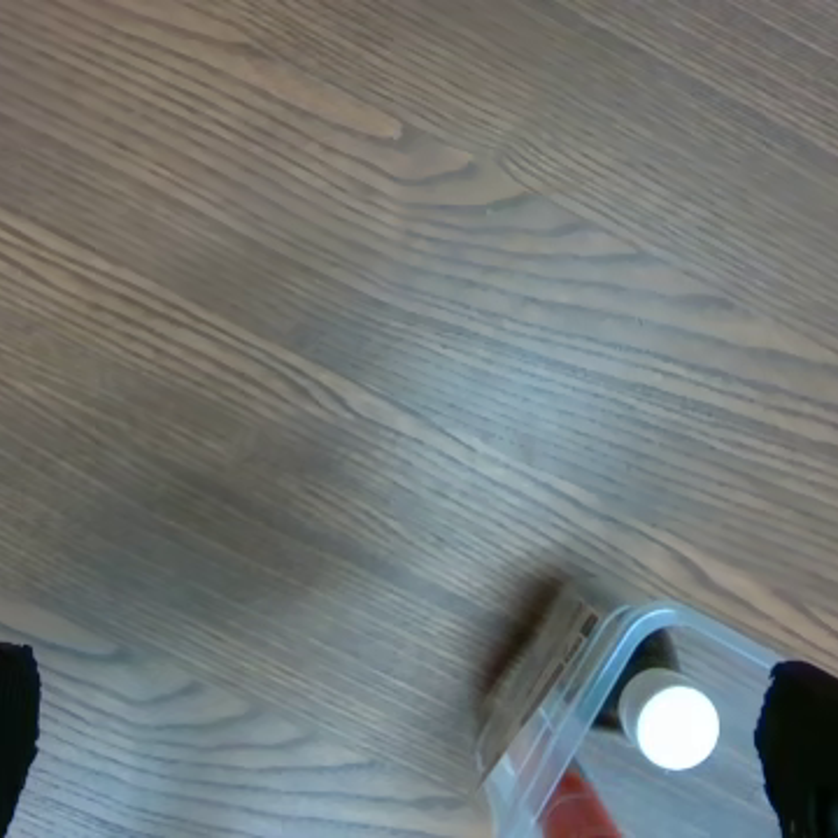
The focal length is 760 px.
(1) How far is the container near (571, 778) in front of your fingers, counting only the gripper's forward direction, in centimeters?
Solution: 13.0
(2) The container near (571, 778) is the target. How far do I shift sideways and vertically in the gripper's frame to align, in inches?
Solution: 2.7 right, then 7.1 down
